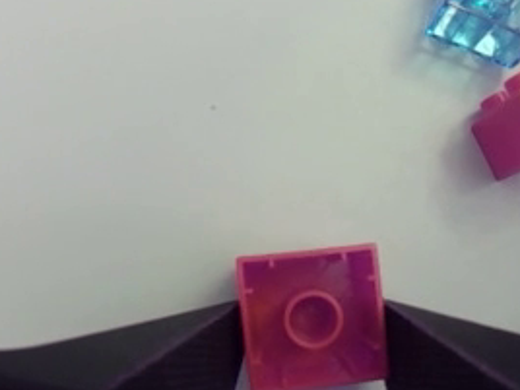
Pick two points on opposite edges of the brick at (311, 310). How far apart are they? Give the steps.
True size ≈ 3.2 cm
Endpoints: (305, 250), (320, 389)
Size in pixels = √((320 - 305)² + (389 - 250)²) = 140 px
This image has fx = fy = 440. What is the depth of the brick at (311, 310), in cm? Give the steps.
Distance from the camera = focal length × true size / size in pixels = 440 × 3.2 / 140 = 10.1 cm
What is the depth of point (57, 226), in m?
0.114
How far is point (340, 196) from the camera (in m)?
0.121
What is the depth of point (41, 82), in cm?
12.1
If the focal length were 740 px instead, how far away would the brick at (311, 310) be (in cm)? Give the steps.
Distance from the camera = focal length × true size / size in pixels = 740 × 3.2 / 140 = 16.9 cm
